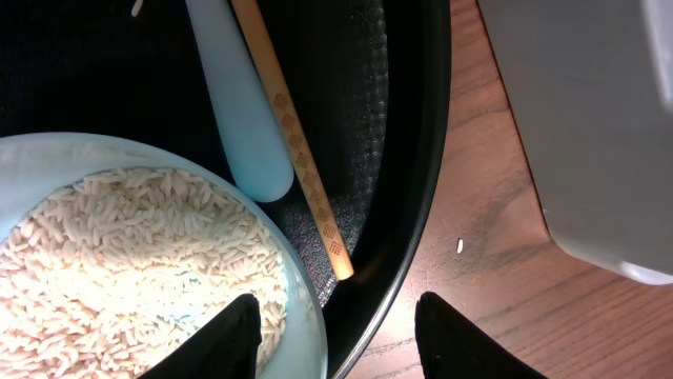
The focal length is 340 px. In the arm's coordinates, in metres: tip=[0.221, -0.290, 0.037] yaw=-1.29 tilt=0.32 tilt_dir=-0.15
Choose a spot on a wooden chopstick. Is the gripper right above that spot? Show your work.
Wooden chopstick: at (338, 251)
Going straight down, the gripper lands at: (322, 258)
Error right in the picture ≈ 0.006 m
Error up in the picture ≈ 0.005 m
Picture right, in the arm's axes = (cos(yaw), sin(yaw)) = (cos(-1.29), sin(-1.29)) = (0.277, -0.961)
Picture up, in the arm's axes = (-sin(yaw), cos(yaw)) = (0.961, 0.277)
Move = error right × picture right + error up × picture up = 0.006 × (0.277, -0.961) + 0.005 × (0.961, 0.277) = (0.006, -0.004) m
New position = tip + move = (0.221, -0.290) + (0.006, -0.004) = (0.227, -0.294) m
Distance to move = √(0.006² + (-0.004)²) = 0.007 m
Lined up (within 0.02 m)? 0.007 < 0.02, so yes
